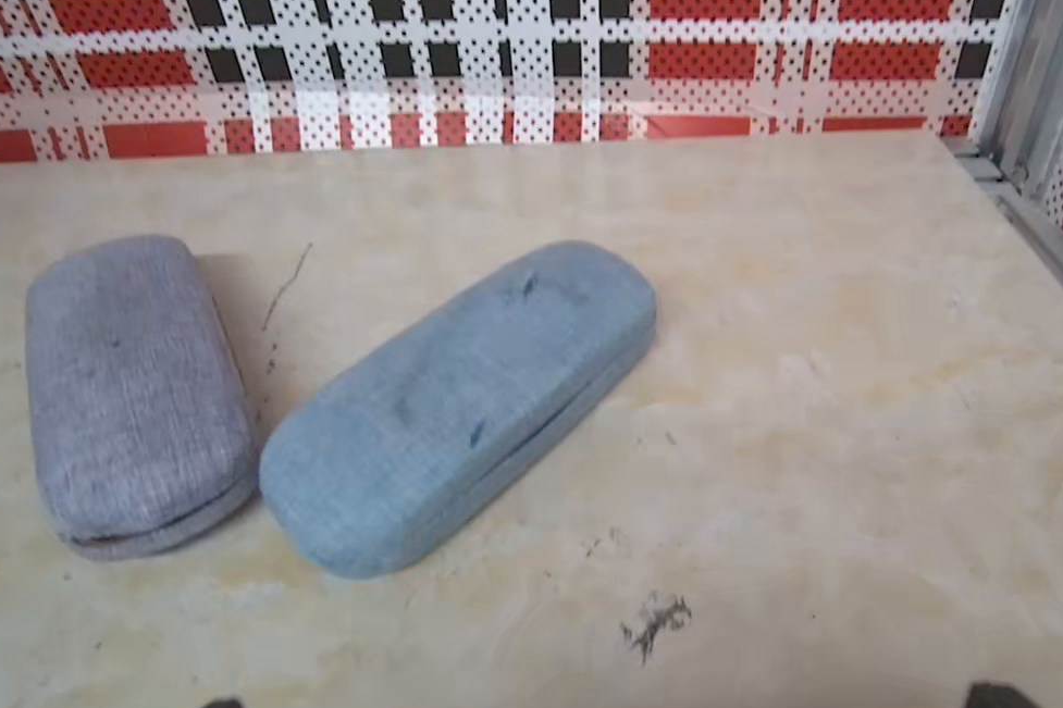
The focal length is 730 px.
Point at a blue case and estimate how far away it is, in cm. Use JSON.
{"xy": [456, 409], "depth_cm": 24.3}
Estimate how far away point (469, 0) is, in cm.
44.0
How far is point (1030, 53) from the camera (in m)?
0.444
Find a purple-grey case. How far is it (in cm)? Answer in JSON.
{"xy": [133, 398], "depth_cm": 24.0}
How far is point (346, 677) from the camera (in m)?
0.210
